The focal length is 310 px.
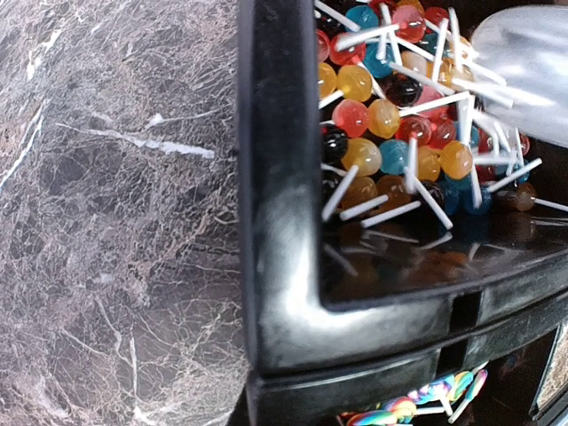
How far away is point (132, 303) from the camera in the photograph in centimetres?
16.3

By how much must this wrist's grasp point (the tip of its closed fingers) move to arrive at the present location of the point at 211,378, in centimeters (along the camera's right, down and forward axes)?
(-4.2, 4.5, 7.1)

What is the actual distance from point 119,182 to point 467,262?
0.563 feet

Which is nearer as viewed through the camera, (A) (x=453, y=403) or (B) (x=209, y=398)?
(A) (x=453, y=403)

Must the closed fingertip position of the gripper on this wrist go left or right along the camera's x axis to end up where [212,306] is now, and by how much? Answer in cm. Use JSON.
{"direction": "left", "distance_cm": 3.8}

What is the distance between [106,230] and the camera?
16.2 centimetres

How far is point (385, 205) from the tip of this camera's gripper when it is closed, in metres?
0.071

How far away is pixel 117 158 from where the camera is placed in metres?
0.161

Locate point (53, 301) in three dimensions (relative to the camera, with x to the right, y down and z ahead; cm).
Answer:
(-15.2, 5.9, 16.4)

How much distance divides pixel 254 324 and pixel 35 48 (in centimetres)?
26.1

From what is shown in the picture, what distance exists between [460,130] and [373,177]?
0.147ft

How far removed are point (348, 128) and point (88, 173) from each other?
0.152m

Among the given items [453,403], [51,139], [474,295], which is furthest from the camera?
[51,139]

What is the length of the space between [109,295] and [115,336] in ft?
0.092

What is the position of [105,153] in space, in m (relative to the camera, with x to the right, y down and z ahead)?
(-0.103, -0.036, 0.161)

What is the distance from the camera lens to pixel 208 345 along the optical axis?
0.163m

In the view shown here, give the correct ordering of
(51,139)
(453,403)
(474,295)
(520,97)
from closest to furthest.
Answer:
(474,295), (520,97), (453,403), (51,139)

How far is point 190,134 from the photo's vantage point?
0.525ft

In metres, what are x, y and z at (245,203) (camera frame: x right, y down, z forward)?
(-0.004, -0.001, 0.035)

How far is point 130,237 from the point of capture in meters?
0.162

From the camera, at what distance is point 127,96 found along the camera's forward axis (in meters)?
0.160

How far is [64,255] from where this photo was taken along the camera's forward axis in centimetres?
16.3

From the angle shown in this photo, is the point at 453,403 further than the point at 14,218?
No

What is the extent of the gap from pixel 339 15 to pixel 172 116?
0.343 ft

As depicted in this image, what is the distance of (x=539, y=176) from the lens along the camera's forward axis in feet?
0.394

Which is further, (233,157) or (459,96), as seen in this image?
(233,157)

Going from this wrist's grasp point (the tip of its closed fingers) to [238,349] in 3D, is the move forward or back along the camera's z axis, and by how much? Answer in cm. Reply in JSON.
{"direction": "forward", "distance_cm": 7.1}
